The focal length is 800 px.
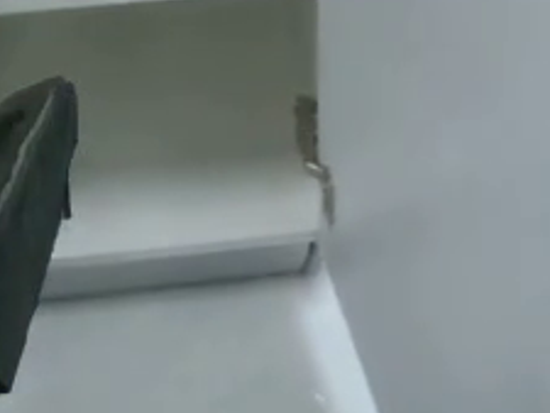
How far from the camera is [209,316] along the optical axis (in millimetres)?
796

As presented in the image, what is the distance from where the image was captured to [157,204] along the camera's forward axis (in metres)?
0.722

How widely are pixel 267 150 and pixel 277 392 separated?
222 mm

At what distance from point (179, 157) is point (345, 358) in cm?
24.3

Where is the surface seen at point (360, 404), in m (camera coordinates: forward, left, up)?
(0.739, -0.079, -0.178)

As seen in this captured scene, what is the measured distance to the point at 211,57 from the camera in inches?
31.38

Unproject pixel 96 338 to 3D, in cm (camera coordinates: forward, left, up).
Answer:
(79.3, 16.9, -12.5)

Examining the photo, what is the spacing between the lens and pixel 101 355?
0.784 m

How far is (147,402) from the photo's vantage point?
0.758 metres

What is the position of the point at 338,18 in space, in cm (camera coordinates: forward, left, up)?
(47.4, -3.9, 11.4)

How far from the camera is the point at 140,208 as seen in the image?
72.1cm

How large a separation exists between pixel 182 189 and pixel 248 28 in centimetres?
19.6

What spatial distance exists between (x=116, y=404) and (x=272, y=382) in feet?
0.472

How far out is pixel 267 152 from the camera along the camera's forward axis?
736 mm

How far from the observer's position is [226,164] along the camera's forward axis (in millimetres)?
734

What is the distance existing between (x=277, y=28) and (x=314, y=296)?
274 millimetres

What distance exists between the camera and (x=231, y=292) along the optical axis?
809 mm
